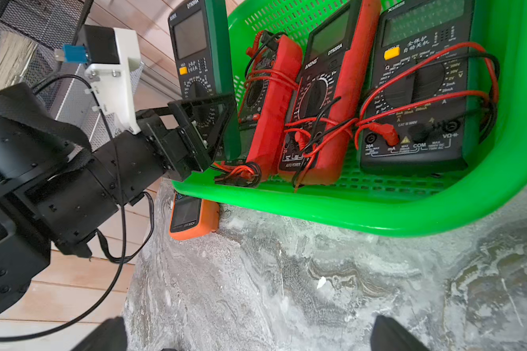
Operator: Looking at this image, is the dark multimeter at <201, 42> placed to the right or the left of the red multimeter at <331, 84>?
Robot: Left
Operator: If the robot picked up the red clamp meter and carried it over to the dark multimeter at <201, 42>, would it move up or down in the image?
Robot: Up
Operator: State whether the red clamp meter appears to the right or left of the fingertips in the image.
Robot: Right
